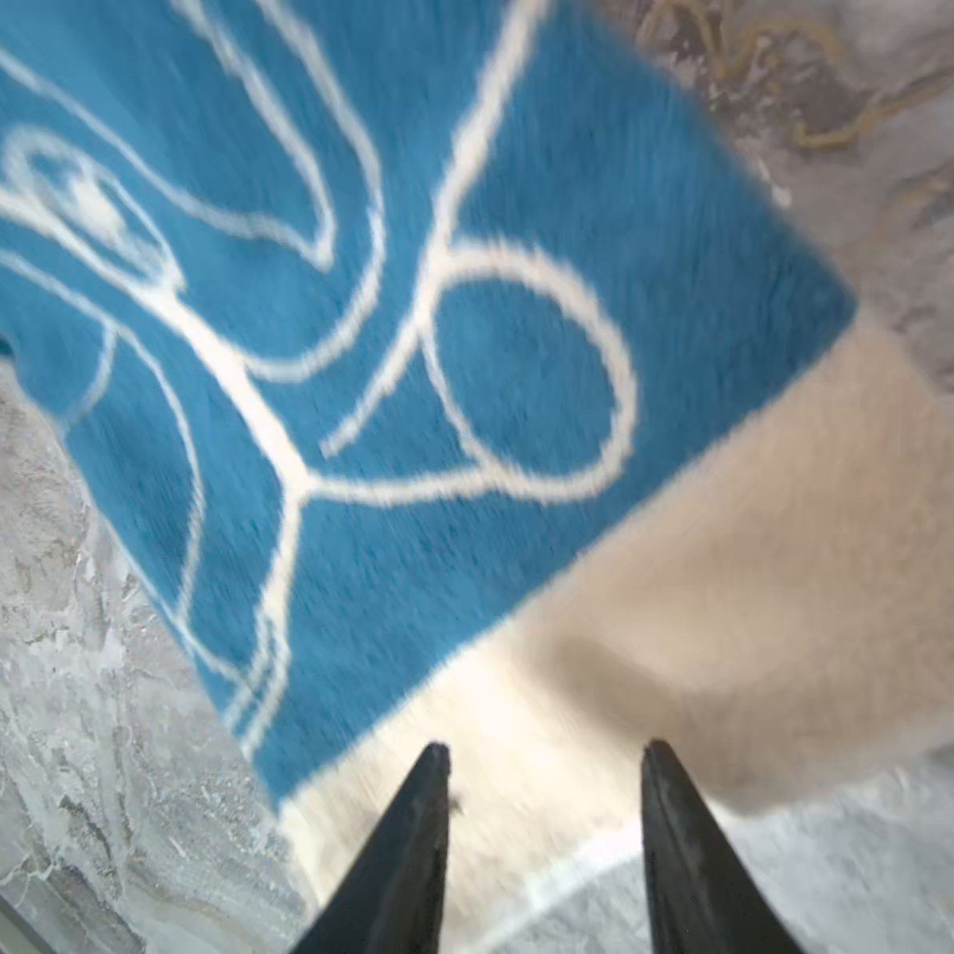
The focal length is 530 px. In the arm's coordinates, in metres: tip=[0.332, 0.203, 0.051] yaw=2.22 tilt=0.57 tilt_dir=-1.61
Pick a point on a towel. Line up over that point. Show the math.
Towel: pixel (296, 379)
Spot straight below the gripper: (600, 687)
Error right in the image ~ -0.072 m
Error up in the image ~ 0.066 m
Image right, in the arm's axes = (cos(yaw), sin(yaw)) = (cos(2.22), sin(2.22)) = (-0.605, 0.797)
Image up, in the arm's axes = (-sin(yaw), cos(yaw)) = (-0.797, -0.605)
Move = error right * image right + error up * image up = -0.072 * (-0.605, 0.797) + 0.066 * (-0.797, -0.605) = (-0.009, -0.097) m
New position = tip + move = (0.332, 0.203) + (-0.009, -0.097) = (0.323, 0.106) m
Length of the move = sqrt((-0.009)**2 + (-0.097)**2) = 0.097 m
Lined up to begin with (within 0.02 m)? 0.097 >= 0.02, so no
